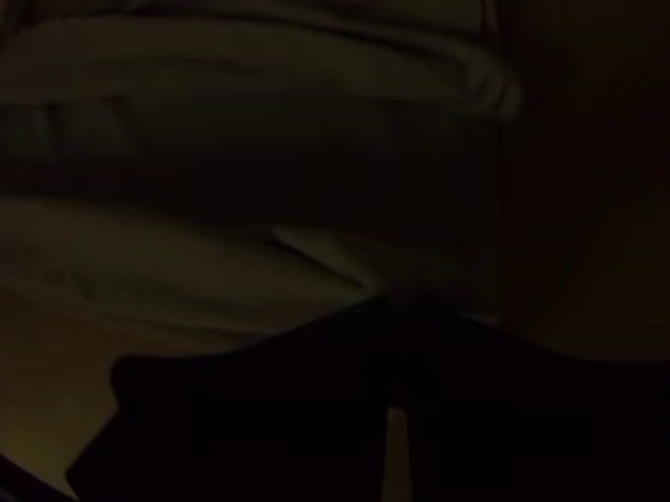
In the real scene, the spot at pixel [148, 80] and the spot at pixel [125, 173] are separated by 0.067 metres, point to point.
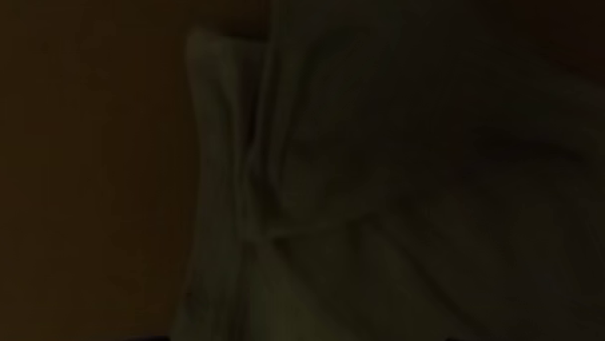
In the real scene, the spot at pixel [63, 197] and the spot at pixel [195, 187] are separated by 0.074 metres, point to point.
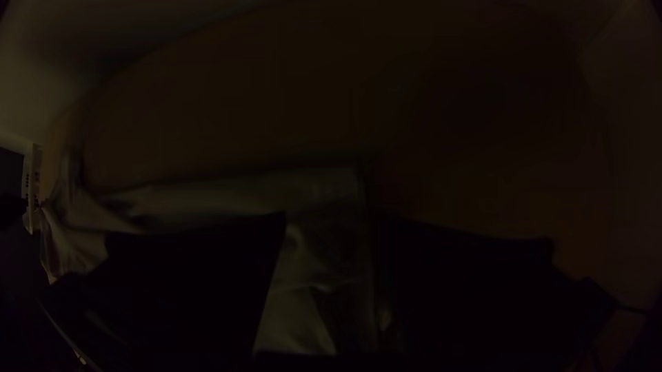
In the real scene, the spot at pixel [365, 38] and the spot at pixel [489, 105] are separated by 0.120 metres, point to point.
